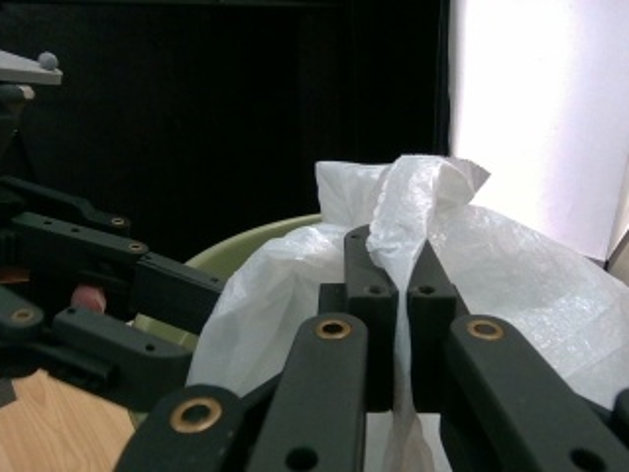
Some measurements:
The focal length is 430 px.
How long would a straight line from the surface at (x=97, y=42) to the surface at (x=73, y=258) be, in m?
1.09 m
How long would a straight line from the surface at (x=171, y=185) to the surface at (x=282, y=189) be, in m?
0.42 m
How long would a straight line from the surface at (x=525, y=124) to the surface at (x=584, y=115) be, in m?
0.21 m
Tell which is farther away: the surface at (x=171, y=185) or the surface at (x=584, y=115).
the surface at (x=584, y=115)
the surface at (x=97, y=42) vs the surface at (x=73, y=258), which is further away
the surface at (x=97, y=42)
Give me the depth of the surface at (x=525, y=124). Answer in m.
1.65 m
